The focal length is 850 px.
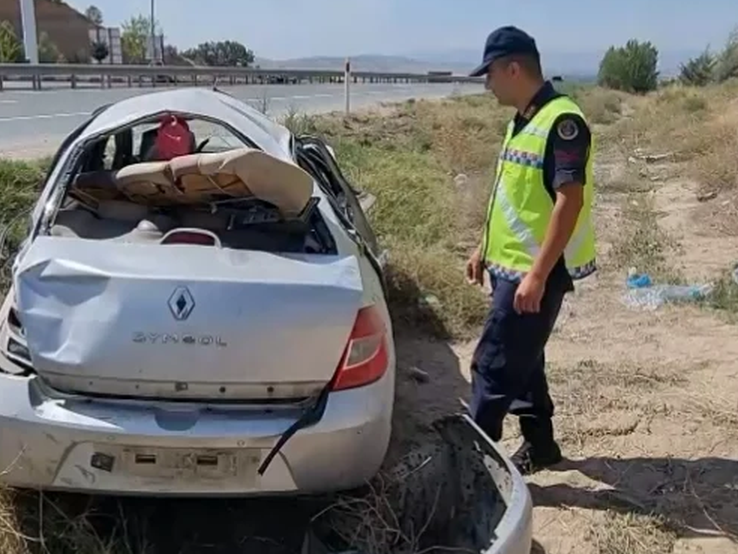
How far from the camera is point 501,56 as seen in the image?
344 cm

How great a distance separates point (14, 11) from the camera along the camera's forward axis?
59.9 metres

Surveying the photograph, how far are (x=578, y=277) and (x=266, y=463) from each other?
5.35 ft

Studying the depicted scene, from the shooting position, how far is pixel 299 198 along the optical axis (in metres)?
3.43

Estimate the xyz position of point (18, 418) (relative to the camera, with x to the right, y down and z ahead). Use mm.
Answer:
(-1126, 453, 2622)

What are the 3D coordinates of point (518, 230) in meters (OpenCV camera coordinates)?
(0.58, -0.18, 3.46)

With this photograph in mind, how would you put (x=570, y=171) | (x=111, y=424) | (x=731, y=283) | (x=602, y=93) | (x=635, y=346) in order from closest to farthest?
(x=111, y=424) < (x=570, y=171) < (x=635, y=346) < (x=731, y=283) < (x=602, y=93)

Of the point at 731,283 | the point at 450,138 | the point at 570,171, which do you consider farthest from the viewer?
the point at 450,138

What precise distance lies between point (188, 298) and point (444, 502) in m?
1.25

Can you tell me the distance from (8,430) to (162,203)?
142 centimetres

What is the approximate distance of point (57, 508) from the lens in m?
3.00

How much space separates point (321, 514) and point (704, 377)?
9.34 ft

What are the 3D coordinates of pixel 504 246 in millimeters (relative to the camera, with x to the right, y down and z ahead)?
(539, -119, 3534)

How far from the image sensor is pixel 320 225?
3469 mm

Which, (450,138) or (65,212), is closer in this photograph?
(65,212)

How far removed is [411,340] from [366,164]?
6.00m

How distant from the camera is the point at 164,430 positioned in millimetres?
2601

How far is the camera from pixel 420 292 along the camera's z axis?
6.37 metres

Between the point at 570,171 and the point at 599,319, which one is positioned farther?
the point at 599,319

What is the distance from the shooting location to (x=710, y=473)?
3.83m

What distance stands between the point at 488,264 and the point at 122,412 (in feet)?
5.68

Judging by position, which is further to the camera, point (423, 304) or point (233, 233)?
point (423, 304)

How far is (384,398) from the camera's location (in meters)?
2.95
